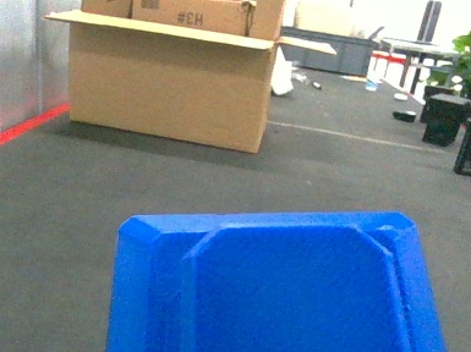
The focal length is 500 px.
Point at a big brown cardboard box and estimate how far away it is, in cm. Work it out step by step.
Location: (213, 15)
Edge pixels: (133, 1), (247, 19)
Span in pixels = sqrt((247 - 133)**2 + (19 - 1)**2) = 115 px
Actual span ~ 25.4 cm
Distance from the camera = focal length * actual span / span in pixels = 500 * 25.4 / 115 = 110.4 cm
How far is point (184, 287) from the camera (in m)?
0.07
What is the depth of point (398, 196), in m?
1.02
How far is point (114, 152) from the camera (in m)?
1.03
